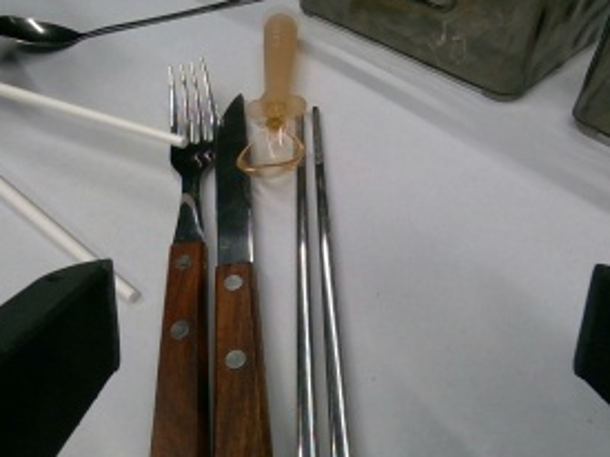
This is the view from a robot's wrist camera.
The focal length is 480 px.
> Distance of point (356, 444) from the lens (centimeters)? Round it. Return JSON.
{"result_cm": 13}
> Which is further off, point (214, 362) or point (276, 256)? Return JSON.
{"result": "point (276, 256)"}
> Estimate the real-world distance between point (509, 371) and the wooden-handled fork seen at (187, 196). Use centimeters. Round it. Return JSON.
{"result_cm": 13}
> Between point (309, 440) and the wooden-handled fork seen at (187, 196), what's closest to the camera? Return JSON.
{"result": "point (309, 440)"}
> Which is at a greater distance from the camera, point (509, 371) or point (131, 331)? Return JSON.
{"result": "point (131, 331)"}
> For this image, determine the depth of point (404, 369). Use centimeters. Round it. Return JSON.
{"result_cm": 14}
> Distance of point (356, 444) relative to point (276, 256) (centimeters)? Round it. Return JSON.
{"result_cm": 7}
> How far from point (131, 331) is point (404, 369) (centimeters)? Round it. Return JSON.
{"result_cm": 9}
